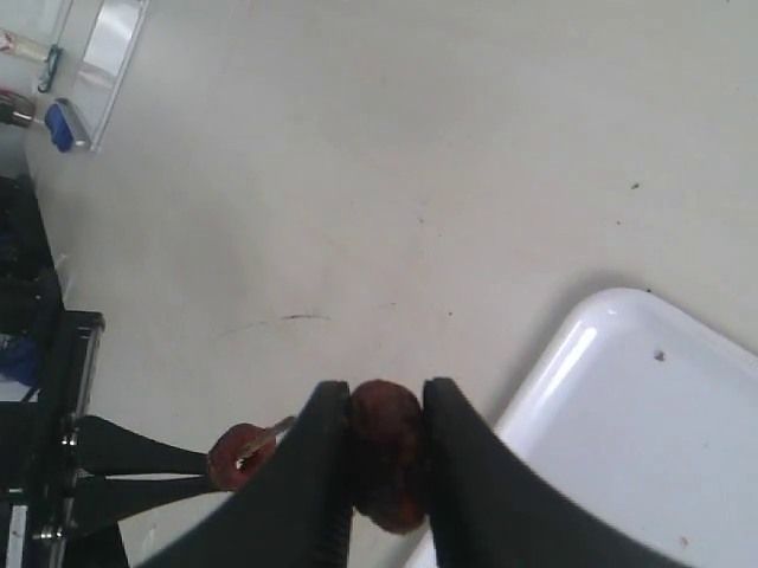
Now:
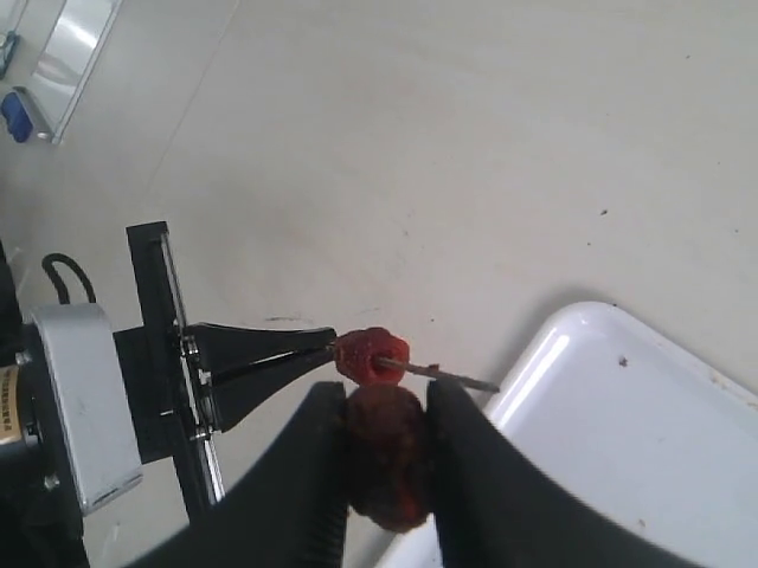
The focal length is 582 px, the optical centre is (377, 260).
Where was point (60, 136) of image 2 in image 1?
[98, 142]
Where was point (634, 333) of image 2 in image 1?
[671, 322]
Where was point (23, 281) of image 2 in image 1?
[68, 285]
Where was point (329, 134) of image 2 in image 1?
[343, 121]
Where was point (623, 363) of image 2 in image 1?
[660, 358]
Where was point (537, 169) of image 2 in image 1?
[558, 143]
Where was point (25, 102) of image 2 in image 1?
[66, 112]
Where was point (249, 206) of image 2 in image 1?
[267, 201]
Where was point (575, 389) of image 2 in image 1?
[605, 388]
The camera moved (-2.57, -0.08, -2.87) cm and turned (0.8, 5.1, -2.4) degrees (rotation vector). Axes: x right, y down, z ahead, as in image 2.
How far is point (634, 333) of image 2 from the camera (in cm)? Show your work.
Match in image 1: (671, 322)
Lens distortion: small
With the camera's turn undone = (671, 322) rotated by (-0.8, -5.1, 2.4) degrees = (606, 338)
Parallax in x = 606 − 634 = -28 px
Pixels from centre = 606 − 377 = 229 px
Depth = (focal length × move right − pixels from centre × move ahead) / parallax = (582 × (-2.57) − 229 × (-2.87)) / (-28) = (-1495.74 − (-657.23)) / (-28) = -838.51 / (-28) = 29.9 cm
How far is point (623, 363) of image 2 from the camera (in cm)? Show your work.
Match in image 1: (660, 358)
Lens distortion: small
With the camera's turn undone = (660, 358) rotated by (-0.8, -5.1, 2.4) degrees = (595, 373)
Parallax in x = 595 − 623 = -28 px
Pixels from centre = 595 − 377 = 218 px
Depth = (focal length × move right − pixels from centre × move ahead) / parallax = (582 × (-2.57) − 218 × (-2.87)) / (-28) = (-1495.74 − (-625.66)) / (-28) = -870.08 / (-28) = 31.1 cm
